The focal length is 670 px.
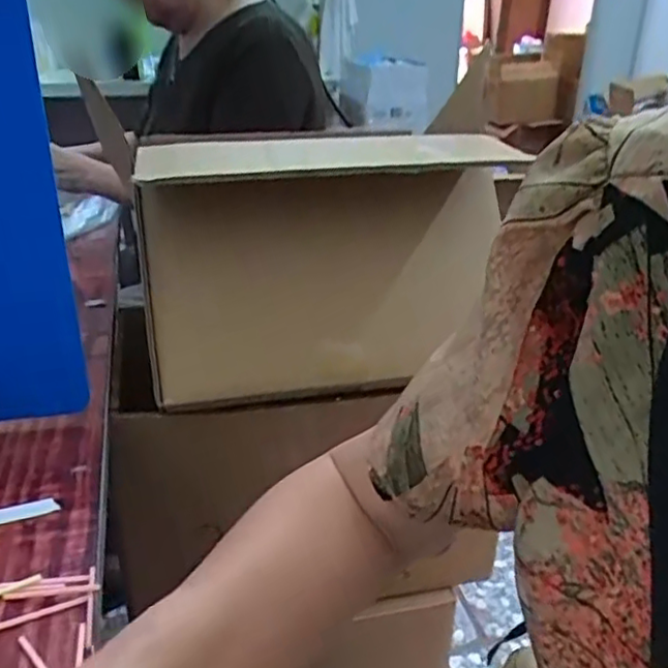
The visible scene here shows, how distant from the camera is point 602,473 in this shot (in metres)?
0.247

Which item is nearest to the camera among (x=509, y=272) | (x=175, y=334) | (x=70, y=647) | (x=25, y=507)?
(x=509, y=272)

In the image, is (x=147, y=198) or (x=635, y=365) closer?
(x=635, y=365)

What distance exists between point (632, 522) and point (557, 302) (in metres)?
0.084

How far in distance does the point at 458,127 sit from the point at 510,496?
57.6cm

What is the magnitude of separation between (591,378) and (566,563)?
73 millimetres

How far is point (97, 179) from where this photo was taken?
1.035 meters

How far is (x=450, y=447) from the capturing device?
297mm

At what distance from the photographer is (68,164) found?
0.963 metres

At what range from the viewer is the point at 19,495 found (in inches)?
21.77

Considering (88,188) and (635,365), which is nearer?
(635,365)

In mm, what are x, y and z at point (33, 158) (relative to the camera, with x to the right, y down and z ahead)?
(-207, -121, 461)

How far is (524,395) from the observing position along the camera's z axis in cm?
27.4

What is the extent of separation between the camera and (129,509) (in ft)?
2.203

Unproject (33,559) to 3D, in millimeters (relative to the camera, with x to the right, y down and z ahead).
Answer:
(-218, 164, 486)

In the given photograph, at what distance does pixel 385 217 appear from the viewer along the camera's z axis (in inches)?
28.60

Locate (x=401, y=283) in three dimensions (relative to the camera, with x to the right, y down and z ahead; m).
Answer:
(0.069, -0.051, 0.683)

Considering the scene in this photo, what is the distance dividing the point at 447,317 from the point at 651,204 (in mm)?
480

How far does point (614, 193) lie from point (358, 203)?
486mm

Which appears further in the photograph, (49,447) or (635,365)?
(49,447)

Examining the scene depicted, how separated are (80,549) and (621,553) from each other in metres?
0.398

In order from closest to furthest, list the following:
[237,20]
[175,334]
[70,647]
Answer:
[70,647] → [175,334] → [237,20]

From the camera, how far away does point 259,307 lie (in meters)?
0.691
